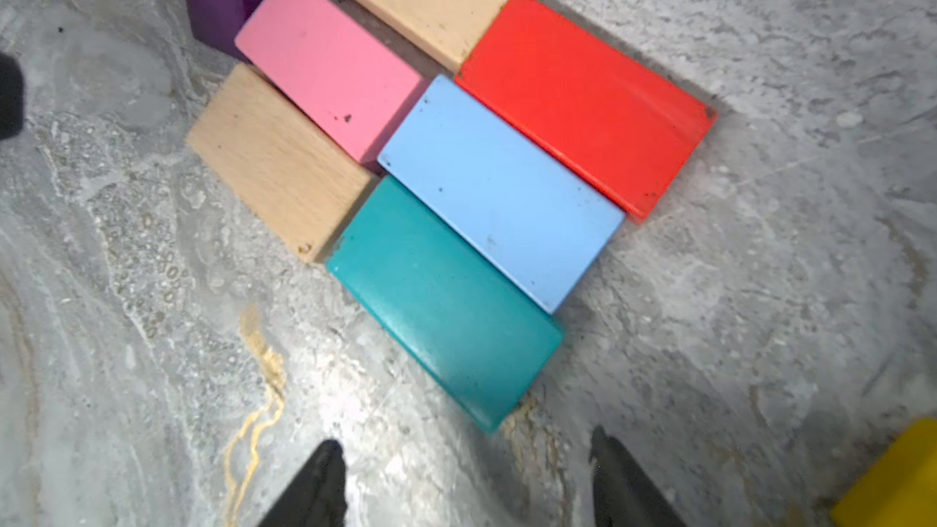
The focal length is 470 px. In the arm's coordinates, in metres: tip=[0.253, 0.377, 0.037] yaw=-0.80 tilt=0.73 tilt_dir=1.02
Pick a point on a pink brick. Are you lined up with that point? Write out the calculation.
Pink brick: at (344, 78)
Where the gripper would land if it went straight down: (497, 435)
Gap right in the image ~ -0.041 m
Gap up in the image ~ 0.089 m
Image right, in the arm's axes = (cos(yaw), sin(yaw)) = (cos(-0.80), sin(-0.80)) = (0.697, -0.717)
Image up, in the arm's axes = (-sin(yaw), cos(yaw)) = (0.717, 0.697)
Move = gap right * image right + gap up * image up = -0.041 * (0.697, -0.717) + 0.089 * (0.717, 0.697) = (0.035, 0.091) m
Target = tip + move = (0.253, 0.377) + (0.035, 0.091) = (0.288, 0.468) m
Distance to move = sqrt(0.035**2 + 0.091**2) = 0.097 m
Lined up (within 0.02 m)? 0.097 >= 0.02, so no
